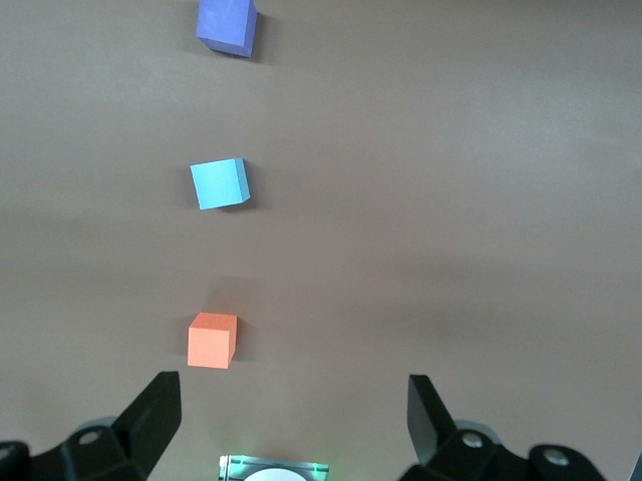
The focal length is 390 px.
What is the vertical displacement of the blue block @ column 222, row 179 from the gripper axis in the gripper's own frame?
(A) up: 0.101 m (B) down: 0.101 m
(A)
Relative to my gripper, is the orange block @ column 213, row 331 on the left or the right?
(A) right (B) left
(B)
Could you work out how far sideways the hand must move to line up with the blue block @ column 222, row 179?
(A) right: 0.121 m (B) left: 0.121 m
(B)
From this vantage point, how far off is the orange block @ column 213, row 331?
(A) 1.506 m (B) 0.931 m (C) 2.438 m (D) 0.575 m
(D)
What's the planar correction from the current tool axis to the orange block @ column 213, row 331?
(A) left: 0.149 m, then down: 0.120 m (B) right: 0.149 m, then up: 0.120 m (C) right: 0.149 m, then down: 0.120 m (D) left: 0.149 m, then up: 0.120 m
(A)
